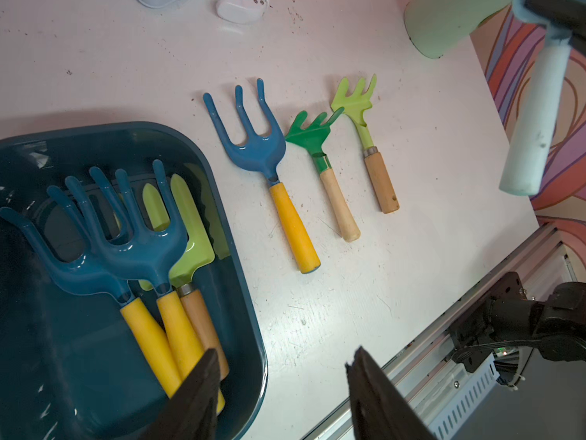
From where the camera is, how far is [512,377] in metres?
0.449

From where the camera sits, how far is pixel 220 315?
26.2 cm

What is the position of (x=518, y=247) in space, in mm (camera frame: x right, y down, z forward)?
(432, 49, 519)

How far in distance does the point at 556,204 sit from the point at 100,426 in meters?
0.819

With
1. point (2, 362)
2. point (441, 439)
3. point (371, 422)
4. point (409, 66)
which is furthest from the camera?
point (409, 66)

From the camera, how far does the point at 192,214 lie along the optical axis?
0.255 metres

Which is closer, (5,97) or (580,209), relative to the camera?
(5,97)

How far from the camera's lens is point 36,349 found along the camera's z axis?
19.2 cm

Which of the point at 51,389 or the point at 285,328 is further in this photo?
the point at 285,328

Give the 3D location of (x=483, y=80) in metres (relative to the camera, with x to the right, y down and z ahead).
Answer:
(0.388, -0.266, 0.544)

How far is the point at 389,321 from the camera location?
1.181ft

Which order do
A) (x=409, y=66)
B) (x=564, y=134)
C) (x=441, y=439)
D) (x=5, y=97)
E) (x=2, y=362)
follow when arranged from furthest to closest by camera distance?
(x=564, y=134) > (x=409, y=66) > (x=441, y=439) > (x=5, y=97) > (x=2, y=362)

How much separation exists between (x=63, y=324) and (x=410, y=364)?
39.5 cm

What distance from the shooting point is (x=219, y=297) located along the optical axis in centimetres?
26.3

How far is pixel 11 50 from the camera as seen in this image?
220mm

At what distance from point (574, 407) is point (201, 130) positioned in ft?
2.599

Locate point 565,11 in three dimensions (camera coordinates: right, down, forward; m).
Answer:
(0.194, -0.140, 0.191)

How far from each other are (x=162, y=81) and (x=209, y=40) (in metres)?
0.078

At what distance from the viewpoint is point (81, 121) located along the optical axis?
23.7 cm

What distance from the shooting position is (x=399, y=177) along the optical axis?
15.86 inches

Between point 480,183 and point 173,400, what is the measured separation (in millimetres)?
573

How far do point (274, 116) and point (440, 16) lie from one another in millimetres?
329

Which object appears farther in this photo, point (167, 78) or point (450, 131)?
point (450, 131)
